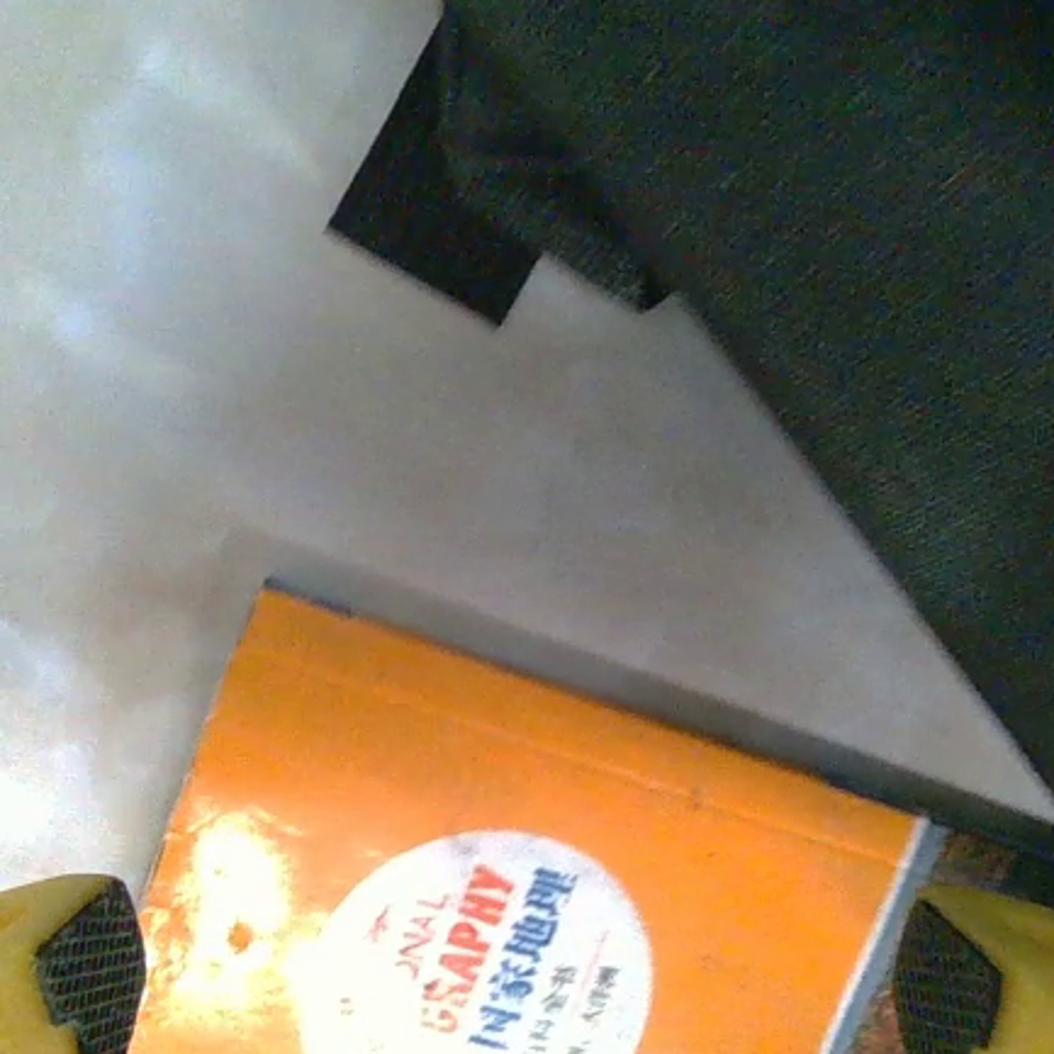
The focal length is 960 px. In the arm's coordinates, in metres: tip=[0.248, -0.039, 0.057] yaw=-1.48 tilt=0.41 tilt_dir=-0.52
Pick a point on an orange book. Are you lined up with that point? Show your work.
Orange book: at (468, 911)
Spot straight below the gripper: (448, 795)
Error right in the image ≈ 0.003 m
Error up in the image ≈ -0.017 m
Image right, in the arm's axes = (cos(yaw), sin(yaw)) = (cos(-1.48), sin(-1.48)) = (0.091, -0.996)
Image up, in the arm's axes = (-sin(yaw), cos(yaw)) = (0.996, 0.091)
Move = error right × image right + error up × image up = 0.003 × (0.091, -0.996) + (-0.017) × (0.996, 0.091) = (-0.017, -0.005) m
Target = tip + move = (0.248, -0.039) + (-0.017, -0.005) = (0.231, -0.044) m
Distance to move = √((-0.017)² + (-0.005)²) = 0.018 m
Lined up (within 0.02 m)? 0.018 < 0.02, so yes
